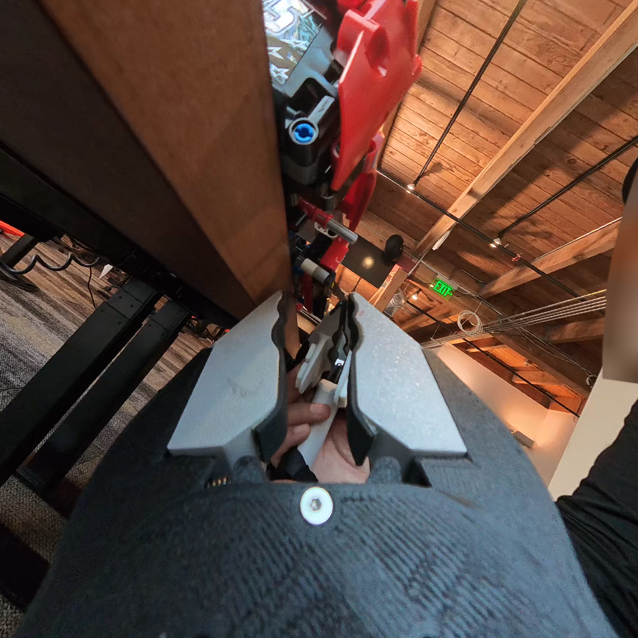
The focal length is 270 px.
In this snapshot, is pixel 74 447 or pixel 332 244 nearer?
pixel 332 244

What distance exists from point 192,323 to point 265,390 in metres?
5.00

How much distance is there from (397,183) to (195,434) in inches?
139.46

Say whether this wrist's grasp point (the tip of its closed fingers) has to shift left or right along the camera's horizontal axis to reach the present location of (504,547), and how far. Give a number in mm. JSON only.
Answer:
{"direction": "right", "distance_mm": 31}

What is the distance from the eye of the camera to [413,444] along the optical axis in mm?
64

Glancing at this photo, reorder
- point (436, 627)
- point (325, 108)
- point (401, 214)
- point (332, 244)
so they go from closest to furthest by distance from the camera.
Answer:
point (436, 627) → point (325, 108) → point (332, 244) → point (401, 214)

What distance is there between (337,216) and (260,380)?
11.1 centimetres

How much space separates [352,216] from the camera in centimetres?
14.7

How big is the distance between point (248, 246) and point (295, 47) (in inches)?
2.03

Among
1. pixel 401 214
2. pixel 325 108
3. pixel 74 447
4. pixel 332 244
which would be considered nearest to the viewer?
pixel 325 108

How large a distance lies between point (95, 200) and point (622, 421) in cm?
334.9

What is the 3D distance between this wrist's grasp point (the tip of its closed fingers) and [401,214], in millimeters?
4554

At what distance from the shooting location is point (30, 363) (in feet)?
3.76

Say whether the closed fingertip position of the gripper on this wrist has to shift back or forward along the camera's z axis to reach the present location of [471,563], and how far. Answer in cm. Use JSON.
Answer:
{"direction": "back", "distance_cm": 10.9}

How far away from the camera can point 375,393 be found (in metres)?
0.08

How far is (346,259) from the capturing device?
4.40m

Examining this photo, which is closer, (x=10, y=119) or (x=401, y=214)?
(x=10, y=119)

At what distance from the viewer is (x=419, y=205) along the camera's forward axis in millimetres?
3842

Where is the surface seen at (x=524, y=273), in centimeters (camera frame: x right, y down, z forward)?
(263.3, -58.1, 342.9)

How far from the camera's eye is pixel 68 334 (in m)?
1.65

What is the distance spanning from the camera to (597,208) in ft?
8.37

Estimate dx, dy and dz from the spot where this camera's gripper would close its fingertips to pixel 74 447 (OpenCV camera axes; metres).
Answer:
(-0.646, 0.356, 0.556)

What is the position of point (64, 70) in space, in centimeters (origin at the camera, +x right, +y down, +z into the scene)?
(-3.0, -2.9, 3.2)

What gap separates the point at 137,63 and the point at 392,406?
0.08 meters

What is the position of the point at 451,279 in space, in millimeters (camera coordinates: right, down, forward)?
(2182, -654, 4412)

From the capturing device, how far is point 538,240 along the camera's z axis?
319.8 centimetres

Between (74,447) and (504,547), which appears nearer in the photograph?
(504,547)
